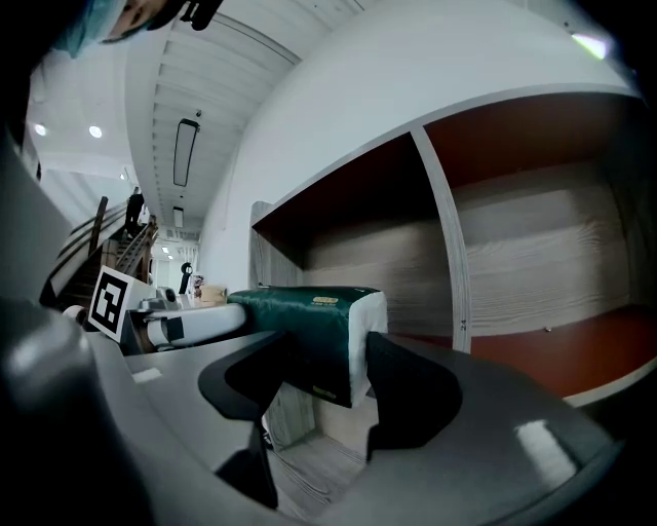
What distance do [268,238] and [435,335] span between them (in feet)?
1.130

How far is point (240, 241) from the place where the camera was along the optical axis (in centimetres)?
74.7

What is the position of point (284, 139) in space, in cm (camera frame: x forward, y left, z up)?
(53.9, 18.4, 49.4)

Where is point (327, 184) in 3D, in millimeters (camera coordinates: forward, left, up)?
(175, 1, 88)

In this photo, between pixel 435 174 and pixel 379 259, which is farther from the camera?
pixel 379 259

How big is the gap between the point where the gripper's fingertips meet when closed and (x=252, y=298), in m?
0.061

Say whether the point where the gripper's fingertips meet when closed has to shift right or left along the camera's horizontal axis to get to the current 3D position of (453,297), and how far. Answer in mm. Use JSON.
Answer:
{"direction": "right", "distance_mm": 81}

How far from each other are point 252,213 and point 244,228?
50.0 cm

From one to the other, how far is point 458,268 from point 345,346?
3.12 inches

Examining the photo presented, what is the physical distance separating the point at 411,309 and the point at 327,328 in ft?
0.585

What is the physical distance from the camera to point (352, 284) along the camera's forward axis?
28.0cm

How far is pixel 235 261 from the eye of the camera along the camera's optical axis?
0.782 m

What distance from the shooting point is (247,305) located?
0.121 meters

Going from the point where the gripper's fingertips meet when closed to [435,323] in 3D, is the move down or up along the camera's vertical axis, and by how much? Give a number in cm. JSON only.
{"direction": "down", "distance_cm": 3.8}

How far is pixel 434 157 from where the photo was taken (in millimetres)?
86

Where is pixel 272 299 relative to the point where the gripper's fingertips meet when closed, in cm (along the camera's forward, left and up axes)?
(0.1, 3.4, 2.2)

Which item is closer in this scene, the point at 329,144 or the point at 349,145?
the point at 349,145

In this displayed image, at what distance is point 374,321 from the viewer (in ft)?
0.315

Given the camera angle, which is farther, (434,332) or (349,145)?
(349,145)

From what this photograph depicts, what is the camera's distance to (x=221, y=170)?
1938mm

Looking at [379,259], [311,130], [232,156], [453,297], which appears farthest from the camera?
[232,156]

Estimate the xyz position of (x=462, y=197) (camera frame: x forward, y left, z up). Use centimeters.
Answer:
(16.7, -18.5, 8.3)

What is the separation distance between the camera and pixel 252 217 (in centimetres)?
29.4

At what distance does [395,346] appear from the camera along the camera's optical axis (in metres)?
0.066

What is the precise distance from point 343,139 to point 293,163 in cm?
20.8

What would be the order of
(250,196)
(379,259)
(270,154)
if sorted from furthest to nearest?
1. (250,196)
2. (270,154)
3. (379,259)

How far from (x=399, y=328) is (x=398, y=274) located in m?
0.083
